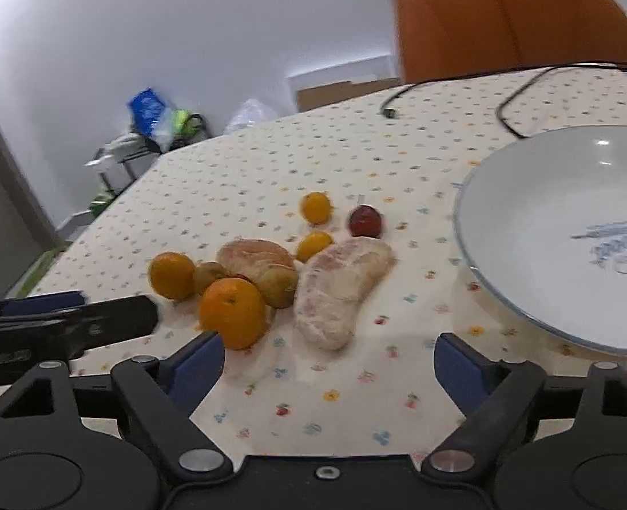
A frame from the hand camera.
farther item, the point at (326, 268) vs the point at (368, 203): point at (368, 203)
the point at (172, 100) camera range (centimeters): 193
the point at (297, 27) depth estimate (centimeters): 160
